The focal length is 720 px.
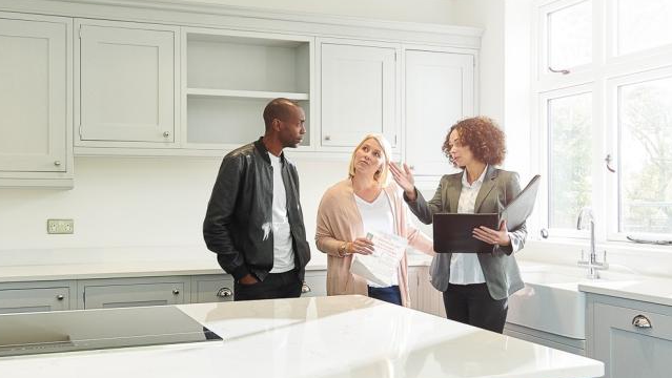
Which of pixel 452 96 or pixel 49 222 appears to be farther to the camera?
pixel 452 96

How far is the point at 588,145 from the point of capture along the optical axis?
425 cm

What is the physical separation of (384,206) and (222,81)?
1.70m

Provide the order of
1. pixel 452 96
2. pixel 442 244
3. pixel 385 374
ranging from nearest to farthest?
1. pixel 385 374
2. pixel 442 244
3. pixel 452 96

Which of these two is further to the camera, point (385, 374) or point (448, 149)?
point (448, 149)

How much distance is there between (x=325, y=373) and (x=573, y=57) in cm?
359

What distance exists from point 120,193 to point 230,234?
1253 millimetres

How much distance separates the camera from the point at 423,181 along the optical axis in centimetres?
457

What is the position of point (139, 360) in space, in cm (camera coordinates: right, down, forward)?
(-36, 32, 129)

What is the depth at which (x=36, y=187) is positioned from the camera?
12.2 ft

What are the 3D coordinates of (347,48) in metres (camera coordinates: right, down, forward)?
(0.06, -0.83, 4.28)

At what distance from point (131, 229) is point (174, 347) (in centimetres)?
278

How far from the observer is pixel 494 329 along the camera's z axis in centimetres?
305

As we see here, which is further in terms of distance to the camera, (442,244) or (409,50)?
(409,50)

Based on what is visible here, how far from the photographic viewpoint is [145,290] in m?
3.51

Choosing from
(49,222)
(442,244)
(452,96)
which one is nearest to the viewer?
(442,244)

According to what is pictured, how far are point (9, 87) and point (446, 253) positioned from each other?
89.3 inches

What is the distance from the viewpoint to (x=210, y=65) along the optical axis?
422 centimetres

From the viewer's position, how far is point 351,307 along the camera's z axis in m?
2.02

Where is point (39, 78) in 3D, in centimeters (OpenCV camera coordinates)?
(-151, -56, 353)

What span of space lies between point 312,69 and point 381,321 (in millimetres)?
2612

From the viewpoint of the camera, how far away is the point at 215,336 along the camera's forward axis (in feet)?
4.98

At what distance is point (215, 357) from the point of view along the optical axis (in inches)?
52.7
